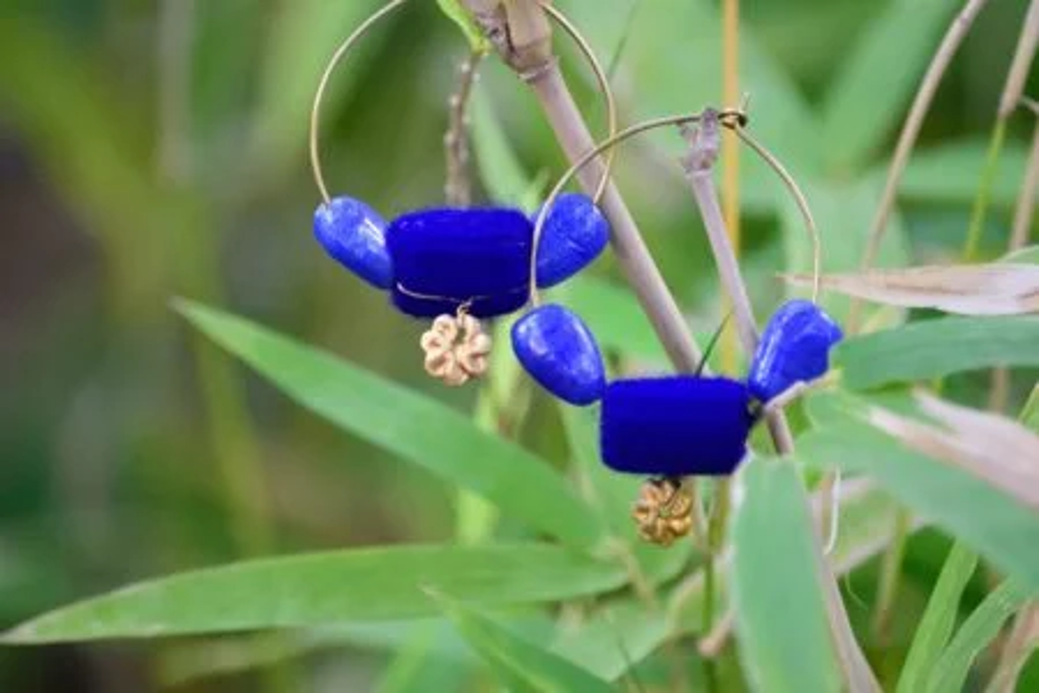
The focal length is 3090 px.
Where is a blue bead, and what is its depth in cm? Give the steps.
Location: (675, 426)
Endpoints: (601, 428), (751, 423)
Size in pixels = √((751 - 601)² + (428 - 423)²) = 150 px
True size ≈ 2.0 cm
Depth = focal length × true size / size in pixels = 3090 × 2.0 / 150 = 41.2 cm
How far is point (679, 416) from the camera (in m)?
0.420
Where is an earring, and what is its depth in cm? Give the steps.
Location: (675, 403)
Endpoints: (643, 537), (744, 116)
Size in pixels = √((744 - 643)² + (537 - 116)²) = 433 px
True size ≈ 5.9 cm
Depth = focal length × true size / size in pixels = 3090 × 5.9 / 433 = 42.1 cm
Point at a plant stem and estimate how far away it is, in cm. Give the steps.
Location: (726, 250)
Endpoints: (693, 128), (781, 453)
Size in pixels = √((781 - 693)² + (453 - 128)²) = 337 px
True size ≈ 4.7 cm
Depth = focal length × true size / size in pixels = 3090 × 4.7 / 337 = 43.1 cm
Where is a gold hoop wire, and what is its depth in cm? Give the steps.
Location: (673, 121)
Endpoints: (552, 188), (795, 181)
Size in pixels = √((795 - 552)² + (188 - 181)²) = 243 px
True size ≈ 3.5 cm
Depth = focal length × true size / size in pixels = 3090 × 3.5 / 243 = 44.5 cm
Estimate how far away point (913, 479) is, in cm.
38.7
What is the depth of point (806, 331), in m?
0.422
